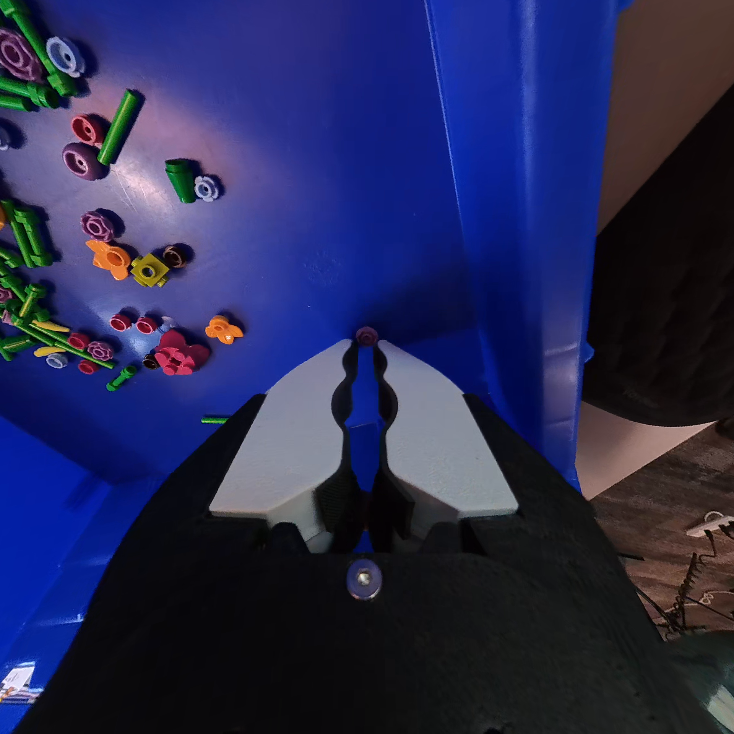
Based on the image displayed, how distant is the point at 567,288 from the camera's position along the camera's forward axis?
0.254 feet

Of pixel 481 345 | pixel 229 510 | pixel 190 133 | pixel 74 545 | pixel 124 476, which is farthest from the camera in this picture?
pixel 124 476

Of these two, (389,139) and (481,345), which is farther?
(481,345)

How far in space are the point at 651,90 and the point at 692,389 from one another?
12.2cm

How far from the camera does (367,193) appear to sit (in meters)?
0.10

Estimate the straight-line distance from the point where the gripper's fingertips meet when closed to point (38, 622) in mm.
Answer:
217

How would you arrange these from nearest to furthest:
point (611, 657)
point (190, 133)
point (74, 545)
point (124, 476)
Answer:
1. point (611, 657)
2. point (190, 133)
3. point (74, 545)
4. point (124, 476)

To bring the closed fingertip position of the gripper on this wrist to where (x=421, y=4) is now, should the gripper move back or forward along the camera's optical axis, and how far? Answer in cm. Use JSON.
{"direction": "back", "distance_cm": 6.5}

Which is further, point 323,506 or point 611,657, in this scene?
point 323,506

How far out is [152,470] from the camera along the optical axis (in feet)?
0.66

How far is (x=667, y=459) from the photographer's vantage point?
4.510 ft

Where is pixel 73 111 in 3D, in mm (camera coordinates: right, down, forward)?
(-87, -76, 91)

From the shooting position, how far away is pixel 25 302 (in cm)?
12.4

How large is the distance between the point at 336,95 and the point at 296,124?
0.046 ft

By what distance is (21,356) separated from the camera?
0.478 feet

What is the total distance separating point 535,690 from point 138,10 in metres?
0.16

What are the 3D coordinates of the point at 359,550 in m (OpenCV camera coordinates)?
(-0.003, 0.081, 0.137)

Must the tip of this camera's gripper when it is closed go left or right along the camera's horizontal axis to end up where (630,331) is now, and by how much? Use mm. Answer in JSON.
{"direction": "right", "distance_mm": 106}

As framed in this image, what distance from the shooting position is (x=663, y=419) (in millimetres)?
152

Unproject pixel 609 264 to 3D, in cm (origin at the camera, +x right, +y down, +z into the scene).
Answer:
(9.0, -3.8, 11.5)

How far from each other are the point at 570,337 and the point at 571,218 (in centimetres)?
3.3

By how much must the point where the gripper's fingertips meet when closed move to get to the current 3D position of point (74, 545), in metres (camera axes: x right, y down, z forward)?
(-0.172, 0.115, 0.039)

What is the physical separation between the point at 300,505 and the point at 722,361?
0.18 metres

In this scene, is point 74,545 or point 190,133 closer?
point 190,133

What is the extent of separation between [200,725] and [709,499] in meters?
2.42

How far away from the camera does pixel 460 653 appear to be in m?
0.04

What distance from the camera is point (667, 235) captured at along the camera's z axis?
4.15 inches
